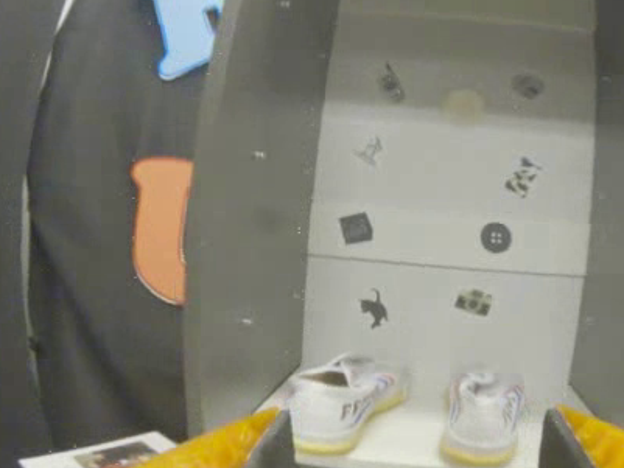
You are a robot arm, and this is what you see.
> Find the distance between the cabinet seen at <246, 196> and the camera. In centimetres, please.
43.7 centimetres
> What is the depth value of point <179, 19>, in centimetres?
92.3 centimetres
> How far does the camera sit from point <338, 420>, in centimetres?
37.2 centimetres
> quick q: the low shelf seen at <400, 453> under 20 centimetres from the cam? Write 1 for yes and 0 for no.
0
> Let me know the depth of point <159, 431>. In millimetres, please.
891 millimetres
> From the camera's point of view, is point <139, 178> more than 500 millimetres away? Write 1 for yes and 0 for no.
1
